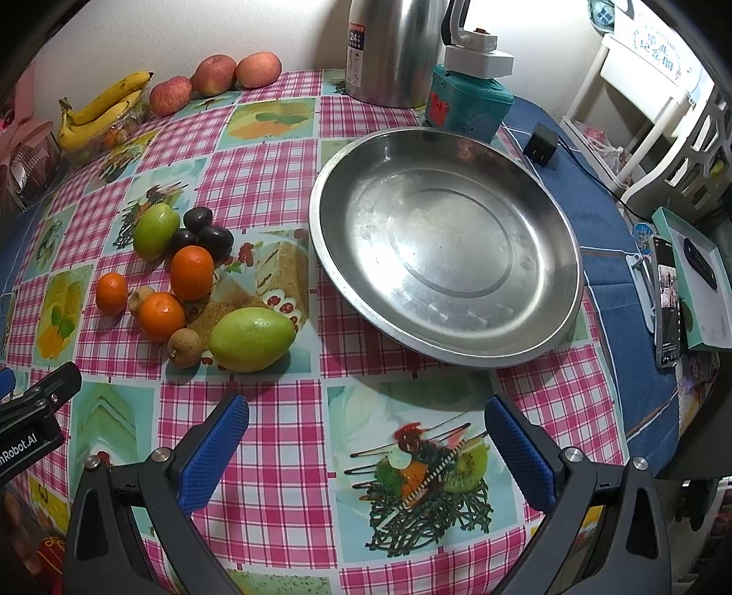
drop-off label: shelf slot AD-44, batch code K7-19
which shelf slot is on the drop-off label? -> the shelf slot is AD-44.
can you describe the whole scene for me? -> a robot gripper with blue pads reaches over a table covered in a pink and white checked cloth with food pictures on it. there's a cluster of mixed fruit on the left, a large empty round dish on the right, and bananas and reddish fruit along the back near a metal flask. off to the right are a blue cloth, a phone and some white plastic furniture.
Depth to the teal box at pixel (468,103), please. Answer in a sentence. -> The camera sees the teal box at pixel (468,103) at a depth of 0.215 meters.
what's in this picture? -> a table with a pink checked, food-printed cloth, holding some fruit and a big round dish, with two gripper fingers in the foreground.
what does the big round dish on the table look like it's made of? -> shiny metal, probably stainless steel
